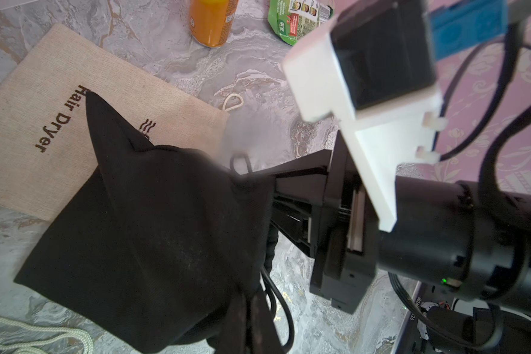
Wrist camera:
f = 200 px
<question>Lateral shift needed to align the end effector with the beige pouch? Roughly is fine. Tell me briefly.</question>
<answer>24 centimeters to the left to line up with the beige pouch.</answer>
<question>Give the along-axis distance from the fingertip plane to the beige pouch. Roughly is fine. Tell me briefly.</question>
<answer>About 14 centimeters along the axis.</answer>
